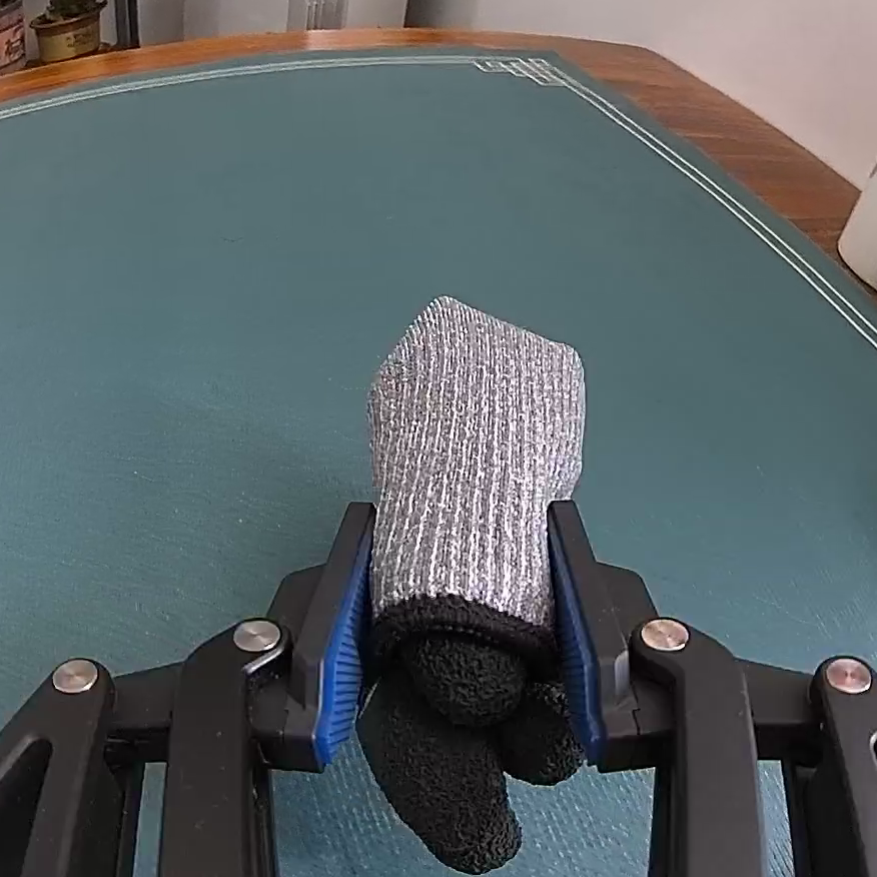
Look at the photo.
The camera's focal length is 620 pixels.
Q: I want to know how far the light grey sock at (478, 405) is from the camera.
A: 12 cm
Q: What's the grasp width for the light grey sock at (478, 405)?
A: 4 cm
